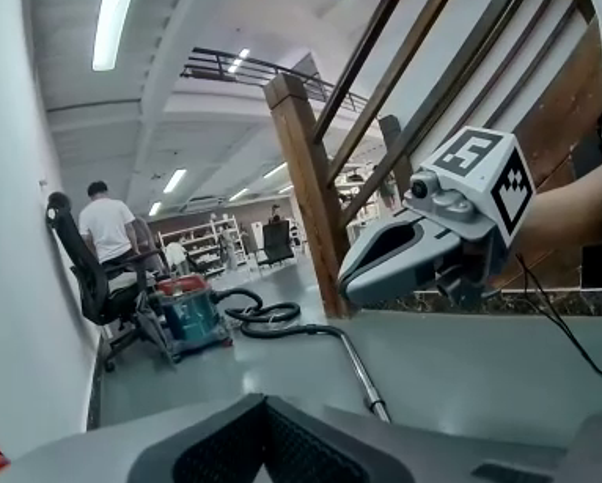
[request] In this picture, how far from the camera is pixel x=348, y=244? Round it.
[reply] The depth is 125 centimetres.
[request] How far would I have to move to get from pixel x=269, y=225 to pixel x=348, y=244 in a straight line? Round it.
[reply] Just about 257 centimetres.
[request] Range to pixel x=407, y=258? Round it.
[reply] Approximately 19 centimetres.
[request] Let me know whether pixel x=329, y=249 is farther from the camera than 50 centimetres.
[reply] yes
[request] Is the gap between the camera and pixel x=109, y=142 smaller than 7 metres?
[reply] yes
